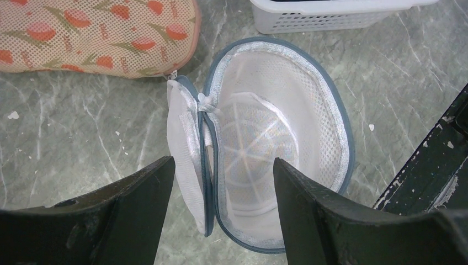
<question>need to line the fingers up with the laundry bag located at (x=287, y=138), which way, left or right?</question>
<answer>Right.</answer>
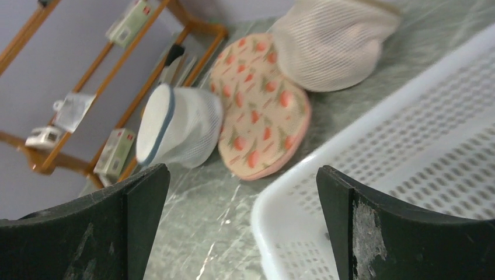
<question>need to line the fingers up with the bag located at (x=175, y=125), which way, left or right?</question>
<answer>Left.</answer>
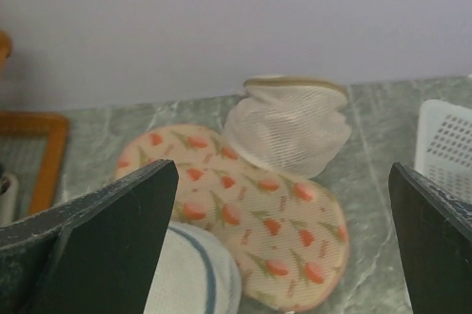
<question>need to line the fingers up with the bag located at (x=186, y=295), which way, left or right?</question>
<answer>Left.</answer>
